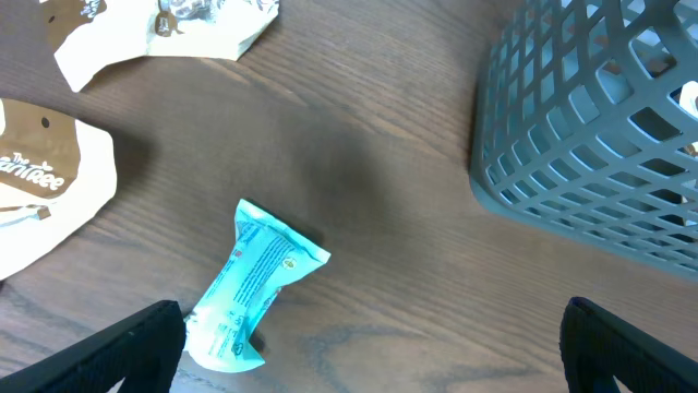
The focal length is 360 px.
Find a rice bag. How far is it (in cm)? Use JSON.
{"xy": [275, 257], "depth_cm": 25.9}
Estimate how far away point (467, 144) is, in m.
0.394
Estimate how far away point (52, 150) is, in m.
0.260
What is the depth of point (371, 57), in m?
0.406
